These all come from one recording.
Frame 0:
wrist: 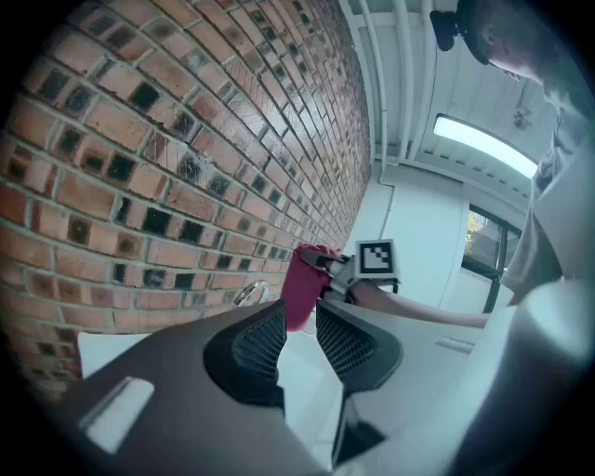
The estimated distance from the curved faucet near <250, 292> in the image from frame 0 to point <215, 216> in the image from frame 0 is 8.5 inches.
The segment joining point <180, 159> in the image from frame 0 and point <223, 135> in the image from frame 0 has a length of 4.0 inches.
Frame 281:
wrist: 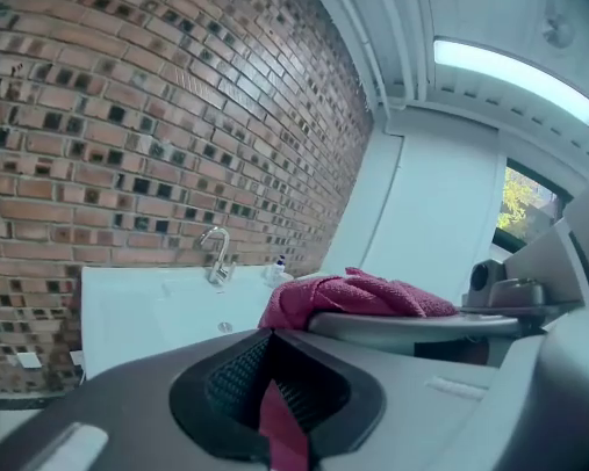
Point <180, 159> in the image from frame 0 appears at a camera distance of 7.5 inches.
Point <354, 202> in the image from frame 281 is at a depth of 68.9 inches.
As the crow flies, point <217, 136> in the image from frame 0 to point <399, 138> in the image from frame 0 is 85.5 inches.
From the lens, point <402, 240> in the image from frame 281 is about 58.8 inches away.
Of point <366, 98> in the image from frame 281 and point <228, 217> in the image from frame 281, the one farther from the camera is point <366, 98> in the image from frame 281.
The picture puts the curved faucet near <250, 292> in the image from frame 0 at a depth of 13.9 inches.
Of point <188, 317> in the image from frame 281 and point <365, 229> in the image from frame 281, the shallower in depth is point <188, 317> in the image from frame 281.
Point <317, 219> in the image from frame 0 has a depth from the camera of 30.0 inches.
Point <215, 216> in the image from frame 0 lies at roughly 11.6 inches from the camera.
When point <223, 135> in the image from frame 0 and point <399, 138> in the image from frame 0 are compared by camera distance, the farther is point <399, 138> in the image from frame 0.
